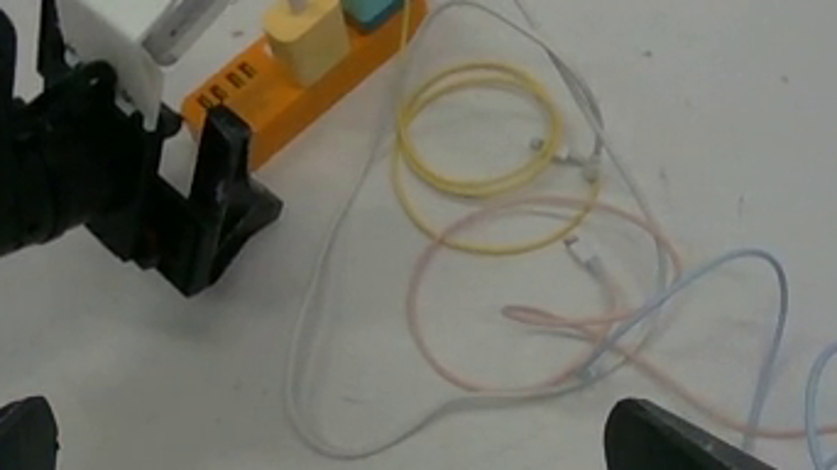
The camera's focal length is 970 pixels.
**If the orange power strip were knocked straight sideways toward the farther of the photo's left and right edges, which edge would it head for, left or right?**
right

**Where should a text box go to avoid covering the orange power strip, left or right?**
right

